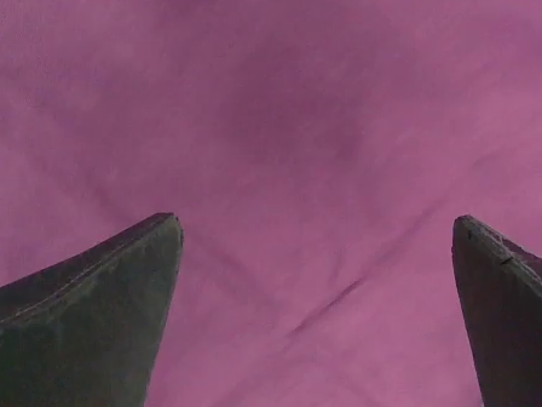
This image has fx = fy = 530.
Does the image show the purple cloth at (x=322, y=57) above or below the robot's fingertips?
above
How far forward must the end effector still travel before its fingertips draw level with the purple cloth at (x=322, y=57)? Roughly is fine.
approx. 10 cm
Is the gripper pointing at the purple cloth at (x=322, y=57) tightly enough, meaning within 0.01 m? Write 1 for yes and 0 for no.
0
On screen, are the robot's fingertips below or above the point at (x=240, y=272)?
above
